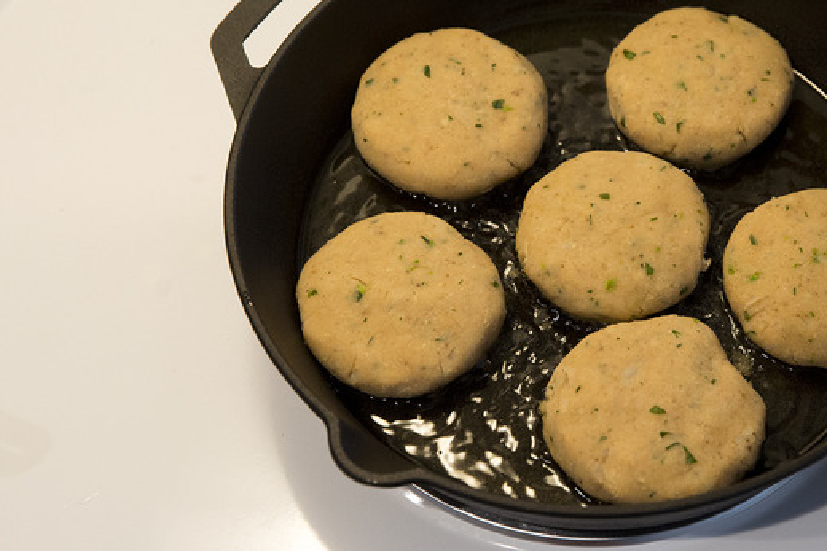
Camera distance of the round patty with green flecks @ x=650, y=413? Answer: 0.595 m or so.
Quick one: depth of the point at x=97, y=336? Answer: The camera is 0.631 m from the point at x=97, y=336.
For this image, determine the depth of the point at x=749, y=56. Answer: The camera is 0.680 m from the point at x=749, y=56.
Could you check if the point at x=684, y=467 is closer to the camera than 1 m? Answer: Yes
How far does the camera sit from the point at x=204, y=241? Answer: Roughly 0.654 m from the viewpoint.
